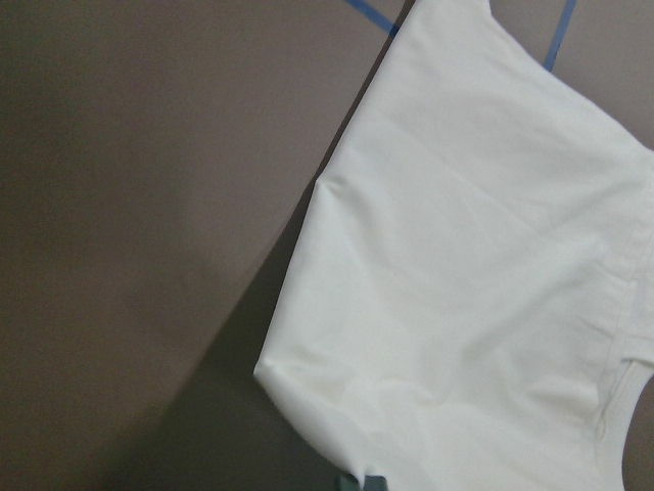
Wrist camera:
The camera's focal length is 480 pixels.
Between the point at (569, 99) and the point at (365, 330), what's the distance?
A. 455 millimetres B. 264 millimetres
Answer:
B.
How far is the point at (182, 364) from the point at (331, 293)?
A. 102 millimetres B. 56 millimetres C. 183 millimetres
Answer:
A.
What is the distance between the camera and the point at (117, 351)?
A. 562 millimetres B. 195 millimetres C. 395 millimetres D. 277 millimetres
Answer:
D.
So how far away from us is the point at (283, 476) in this picture?
A. 184 millimetres B. 111 millimetres C. 303 millimetres D. 67 millimetres
Answer:
C.
what is distance of the point at (331, 293) to the camera
A. 585 millimetres B. 161 millimetres C. 307 millimetres
Answer:
C.
